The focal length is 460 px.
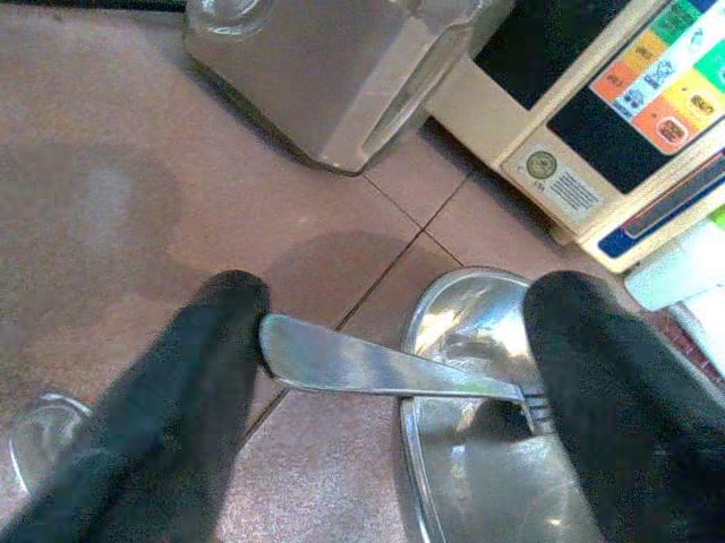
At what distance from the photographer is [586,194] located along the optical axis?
304 mm

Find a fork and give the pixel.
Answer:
(374,367)

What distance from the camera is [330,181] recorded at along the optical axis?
0.23m

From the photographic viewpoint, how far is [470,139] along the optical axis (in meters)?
0.32

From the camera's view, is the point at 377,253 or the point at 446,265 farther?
the point at 446,265

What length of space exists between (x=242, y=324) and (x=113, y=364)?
0.06 metres

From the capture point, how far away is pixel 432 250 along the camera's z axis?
0.812 ft

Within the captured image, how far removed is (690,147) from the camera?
0.27 metres

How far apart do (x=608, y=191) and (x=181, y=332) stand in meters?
0.30

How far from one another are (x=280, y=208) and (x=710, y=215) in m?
0.34

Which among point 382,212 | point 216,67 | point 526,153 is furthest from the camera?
point 526,153

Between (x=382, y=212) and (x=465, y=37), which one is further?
(x=382, y=212)

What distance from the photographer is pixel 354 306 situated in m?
0.19

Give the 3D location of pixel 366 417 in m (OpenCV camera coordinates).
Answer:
(0.000, 0.051, 0.158)

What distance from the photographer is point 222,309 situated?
8.4cm

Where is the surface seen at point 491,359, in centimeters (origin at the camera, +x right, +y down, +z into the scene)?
(5.5, 3.8, 19.6)

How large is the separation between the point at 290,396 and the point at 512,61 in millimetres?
250

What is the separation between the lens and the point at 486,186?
34.1cm
